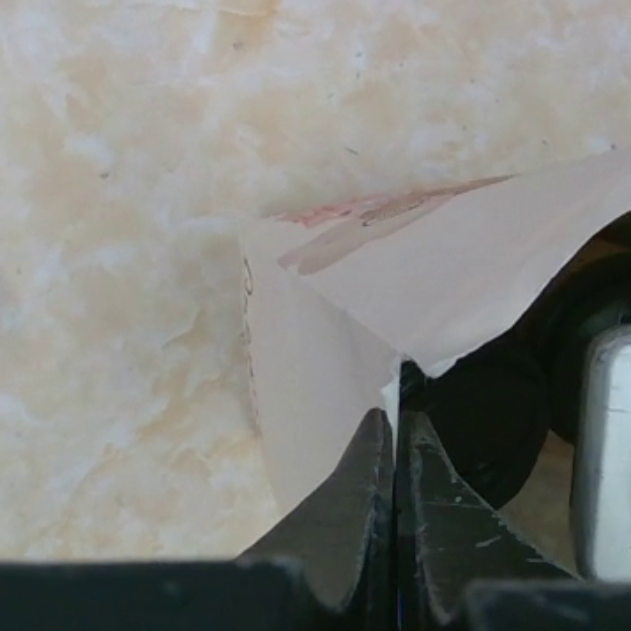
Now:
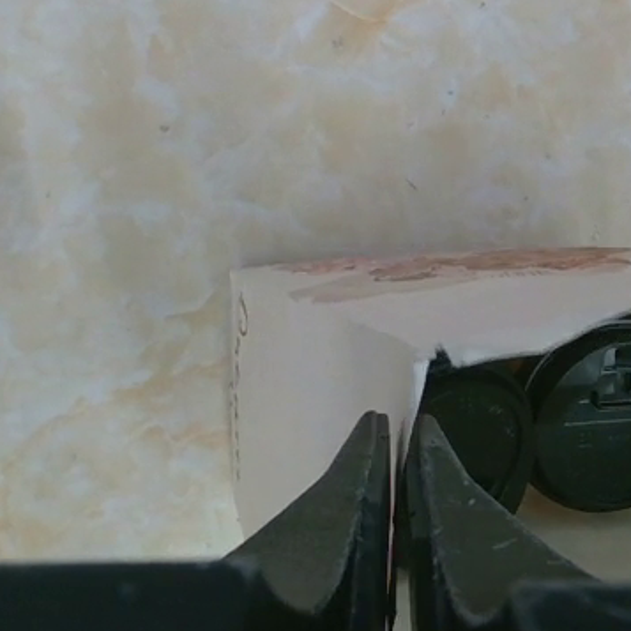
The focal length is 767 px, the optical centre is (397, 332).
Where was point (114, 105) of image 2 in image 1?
[52, 170]
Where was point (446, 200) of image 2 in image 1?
[388, 154]
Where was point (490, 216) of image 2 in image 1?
[436, 155]
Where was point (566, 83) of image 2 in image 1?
[466, 8]
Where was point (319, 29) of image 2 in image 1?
[216, 38]
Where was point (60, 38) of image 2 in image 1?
out of view
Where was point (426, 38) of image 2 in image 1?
[319, 11]
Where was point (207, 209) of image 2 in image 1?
[168, 235]
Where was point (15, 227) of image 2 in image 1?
out of view
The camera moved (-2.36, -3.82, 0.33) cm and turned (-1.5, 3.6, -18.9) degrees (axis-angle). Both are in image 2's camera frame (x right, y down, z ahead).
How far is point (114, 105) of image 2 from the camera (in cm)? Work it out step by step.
Same point in image 1: (52, 170)
Lens distortion: small
With the camera's turn undone = (52, 170) rotated by (1.5, -3.6, 18.9) degrees = (68, 29)
Parallax in y = 29 - 105 = -76 px
Pixels from centre = 29 - 332 = -303 px
Depth = (focal length × move down - pixels from centre × move ahead) / parallax = (767 × (-3.82) - (-303) × 0.33) / (-76) = (-2929.94 - (-99.99)) / (-76) = -2829.95 / (-76) = 37.2 cm
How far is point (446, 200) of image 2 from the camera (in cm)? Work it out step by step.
Same point in image 1: (388, 154)
Lens distortion: small
With the camera's turn undone = (388, 154) rotated by (1.5, -3.6, 18.9) degrees = (402, 132)
Parallax in y = 132 - 200 = -68 px
Pixels from centre = 132 - 332 = -200 px
Depth = (focal length × move down - pixels from centre × move ahead) / parallax = (767 × (-3.82) - (-200) × 0.33) / (-68) = (-2929.94 - (-66)) / (-68) = -2863.94 / (-68) = 42.1 cm
